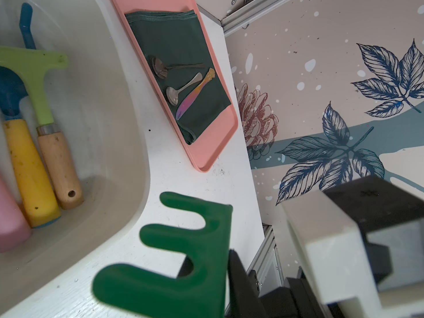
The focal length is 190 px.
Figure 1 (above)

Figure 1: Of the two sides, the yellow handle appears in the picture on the left.
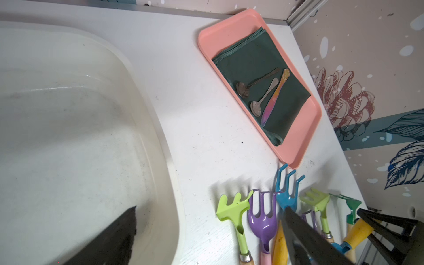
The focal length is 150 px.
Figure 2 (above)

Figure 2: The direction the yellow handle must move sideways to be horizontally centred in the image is left.
